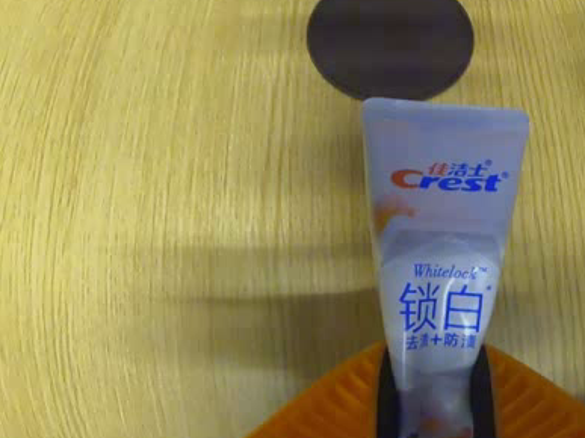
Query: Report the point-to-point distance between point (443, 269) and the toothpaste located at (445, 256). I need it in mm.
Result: 4 mm
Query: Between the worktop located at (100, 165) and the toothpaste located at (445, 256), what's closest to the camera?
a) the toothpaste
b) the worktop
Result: a
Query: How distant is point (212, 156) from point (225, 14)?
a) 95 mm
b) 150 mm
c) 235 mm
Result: a
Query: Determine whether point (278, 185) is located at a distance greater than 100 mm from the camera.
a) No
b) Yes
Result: b
